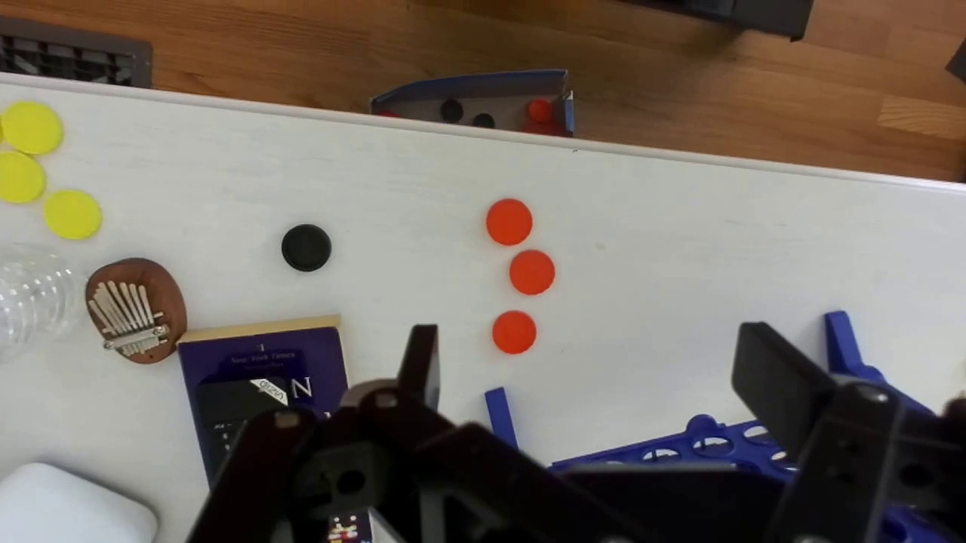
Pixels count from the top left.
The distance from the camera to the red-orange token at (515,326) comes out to 39.9cm.
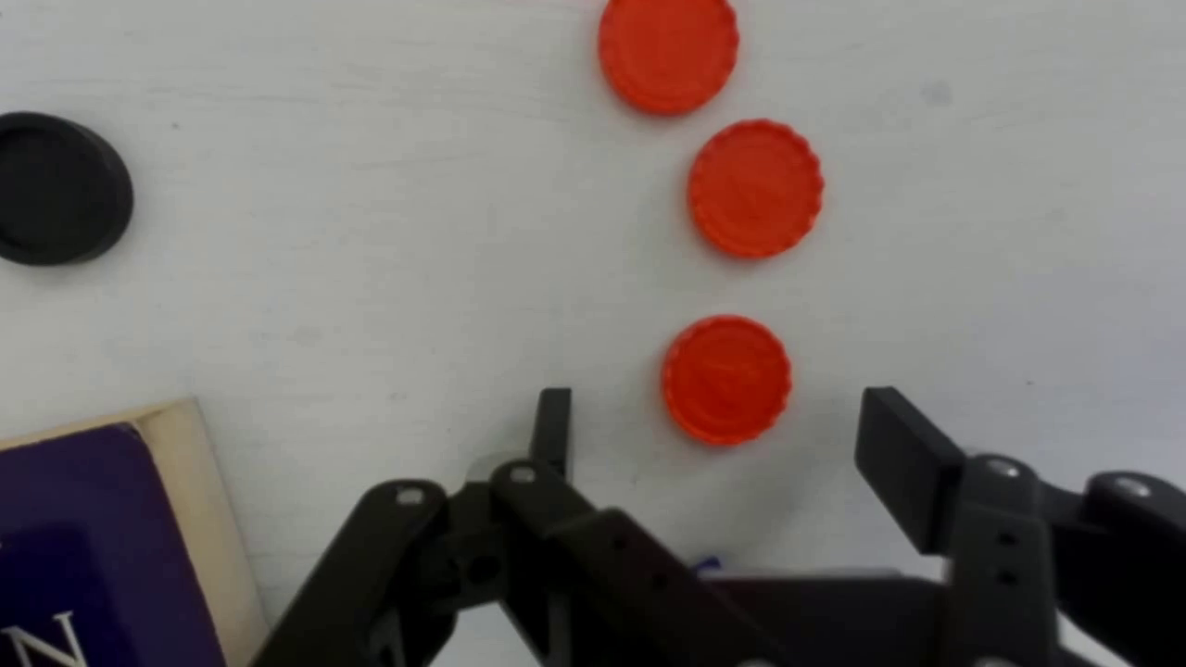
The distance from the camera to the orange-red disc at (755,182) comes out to 16.0cm.
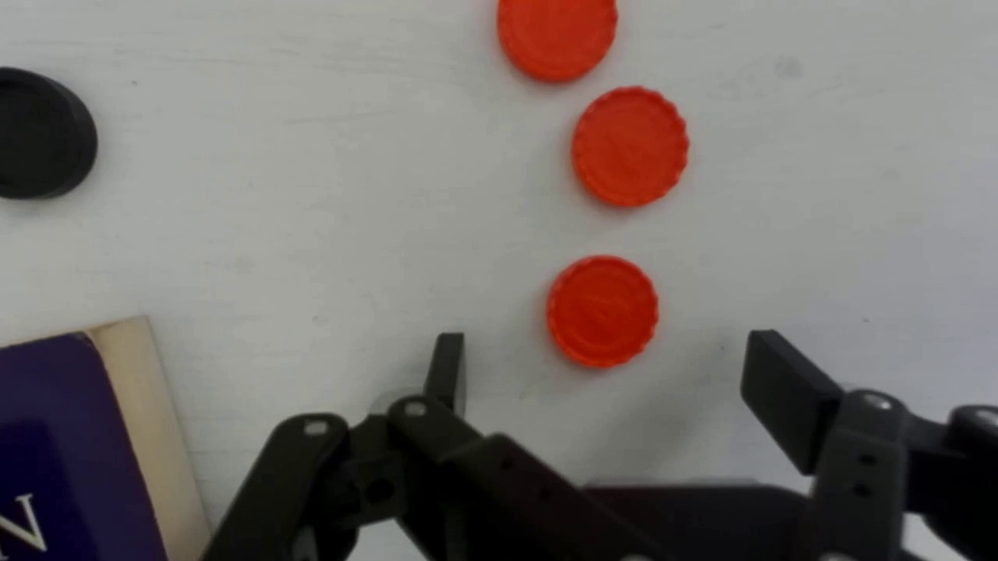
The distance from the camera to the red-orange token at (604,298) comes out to 16.0cm.
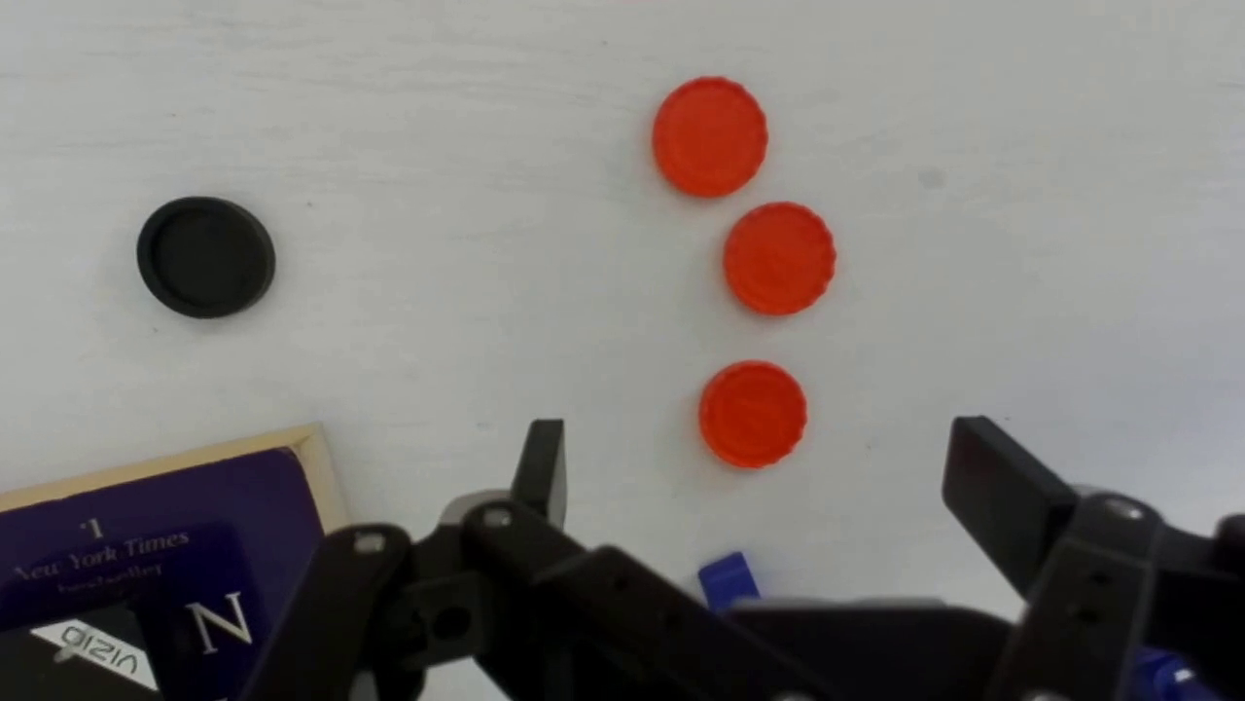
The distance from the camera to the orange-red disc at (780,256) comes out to 20.4cm.
